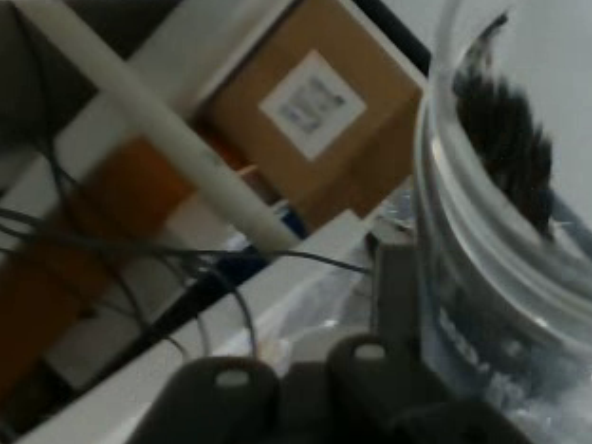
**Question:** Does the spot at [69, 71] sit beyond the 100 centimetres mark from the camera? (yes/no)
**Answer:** Yes.

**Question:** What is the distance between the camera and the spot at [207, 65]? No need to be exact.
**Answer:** 135 centimetres.

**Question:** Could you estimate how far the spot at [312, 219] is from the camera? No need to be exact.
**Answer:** 148 centimetres.

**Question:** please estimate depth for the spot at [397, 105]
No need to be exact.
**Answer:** 138 centimetres.

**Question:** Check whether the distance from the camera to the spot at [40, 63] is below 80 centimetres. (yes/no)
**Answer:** No.

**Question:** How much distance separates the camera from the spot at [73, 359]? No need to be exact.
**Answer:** 145 centimetres.

